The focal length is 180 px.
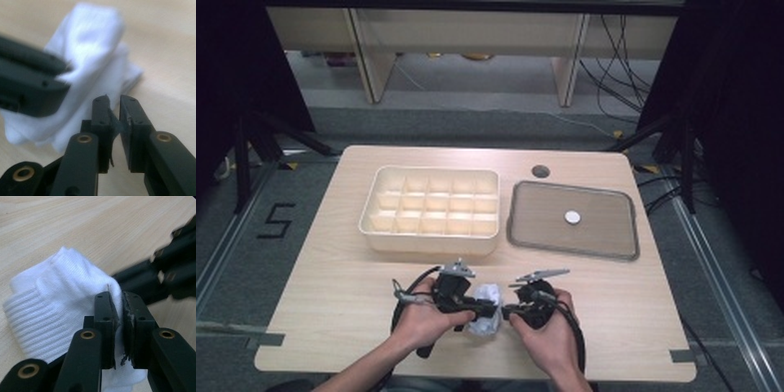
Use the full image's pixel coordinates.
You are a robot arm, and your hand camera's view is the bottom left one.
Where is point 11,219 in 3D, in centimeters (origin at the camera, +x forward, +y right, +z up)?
(16.9, -8.1, 7.0)

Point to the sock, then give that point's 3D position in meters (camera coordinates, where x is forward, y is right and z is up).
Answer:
(51,297), at (0.112, -0.029, -0.002)

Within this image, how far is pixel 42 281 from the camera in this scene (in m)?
0.10

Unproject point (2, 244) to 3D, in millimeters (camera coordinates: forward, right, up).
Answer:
(155, -82, 43)

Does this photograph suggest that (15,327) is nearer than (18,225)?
Yes

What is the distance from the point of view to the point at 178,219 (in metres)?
0.30

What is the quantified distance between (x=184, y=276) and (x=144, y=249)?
13.6 cm

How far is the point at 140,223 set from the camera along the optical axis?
249 mm

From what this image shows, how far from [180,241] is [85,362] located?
10.6cm

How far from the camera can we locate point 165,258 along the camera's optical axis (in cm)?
11.9

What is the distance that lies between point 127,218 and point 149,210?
58mm

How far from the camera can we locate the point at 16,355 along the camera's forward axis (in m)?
0.12

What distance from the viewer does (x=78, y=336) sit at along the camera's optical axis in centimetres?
6.9

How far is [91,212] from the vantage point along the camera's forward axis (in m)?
0.22

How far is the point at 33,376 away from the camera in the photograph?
54mm

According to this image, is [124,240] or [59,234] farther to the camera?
[124,240]

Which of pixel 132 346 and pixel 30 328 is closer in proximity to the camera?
pixel 132 346

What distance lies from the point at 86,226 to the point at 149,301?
12.7 centimetres
